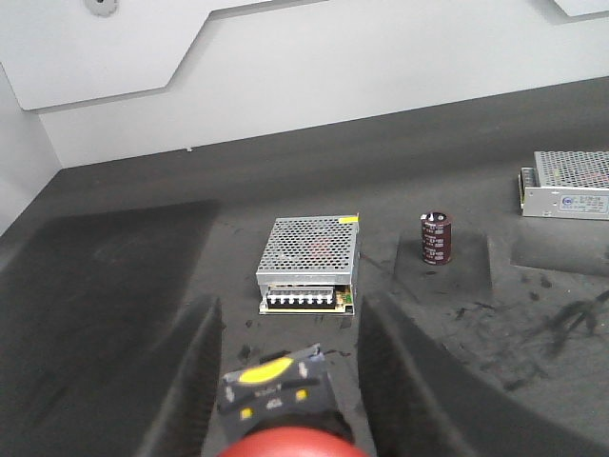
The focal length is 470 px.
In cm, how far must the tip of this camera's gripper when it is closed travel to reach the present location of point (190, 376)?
4.5

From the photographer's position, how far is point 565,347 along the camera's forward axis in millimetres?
386

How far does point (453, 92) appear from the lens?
0.92m

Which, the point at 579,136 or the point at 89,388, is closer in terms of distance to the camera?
the point at 89,388

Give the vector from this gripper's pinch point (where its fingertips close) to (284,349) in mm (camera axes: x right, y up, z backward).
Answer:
(-7, -99, -310)

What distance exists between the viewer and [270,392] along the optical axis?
0.10 meters

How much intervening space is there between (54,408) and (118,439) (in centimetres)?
42.3

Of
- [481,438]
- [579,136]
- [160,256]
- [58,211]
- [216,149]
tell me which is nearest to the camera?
[481,438]

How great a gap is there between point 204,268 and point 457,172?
0.38m

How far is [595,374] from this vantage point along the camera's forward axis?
1.181ft

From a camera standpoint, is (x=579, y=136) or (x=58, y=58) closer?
(x=579, y=136)

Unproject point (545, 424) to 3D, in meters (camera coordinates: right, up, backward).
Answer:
(0.035, -0.030, -0.066)

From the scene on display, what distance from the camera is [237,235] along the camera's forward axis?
2.022ft

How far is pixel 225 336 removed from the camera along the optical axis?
45.6 cm

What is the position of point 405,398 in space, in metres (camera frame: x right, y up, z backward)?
(0.019, -0.032, -0.079)

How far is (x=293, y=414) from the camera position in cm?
9.7

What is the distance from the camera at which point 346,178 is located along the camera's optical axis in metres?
0.71

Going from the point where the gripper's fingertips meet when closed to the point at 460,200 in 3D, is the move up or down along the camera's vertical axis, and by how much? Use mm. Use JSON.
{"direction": "up", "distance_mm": 41}

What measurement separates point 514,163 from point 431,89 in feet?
0.97

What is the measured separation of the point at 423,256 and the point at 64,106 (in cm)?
71.4

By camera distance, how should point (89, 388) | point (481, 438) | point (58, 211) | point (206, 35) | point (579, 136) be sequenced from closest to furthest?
point (481, 438), point (89, 388), point (579, 136), point (58, 211), point (206, 35)

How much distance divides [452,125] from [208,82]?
1.467 ft

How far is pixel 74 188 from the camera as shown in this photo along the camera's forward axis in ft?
2.77

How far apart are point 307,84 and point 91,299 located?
54.8cm

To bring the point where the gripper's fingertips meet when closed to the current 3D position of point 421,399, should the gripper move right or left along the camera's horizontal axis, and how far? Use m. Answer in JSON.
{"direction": "right", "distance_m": 0.020}

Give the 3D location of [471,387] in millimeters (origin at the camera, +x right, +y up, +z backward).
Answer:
(29, -29, -78)
